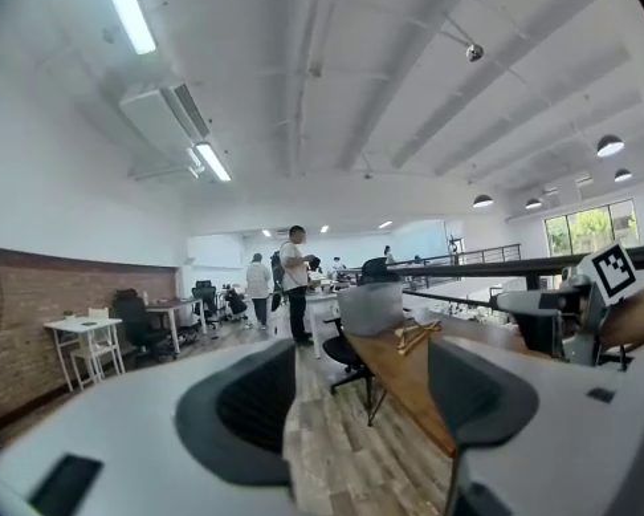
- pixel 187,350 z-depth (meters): 2.92
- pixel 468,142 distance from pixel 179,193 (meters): 6.87
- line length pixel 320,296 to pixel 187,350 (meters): 2.42
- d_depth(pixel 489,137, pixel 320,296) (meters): 0.42
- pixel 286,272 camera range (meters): 2.78
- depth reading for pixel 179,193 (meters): 4.12
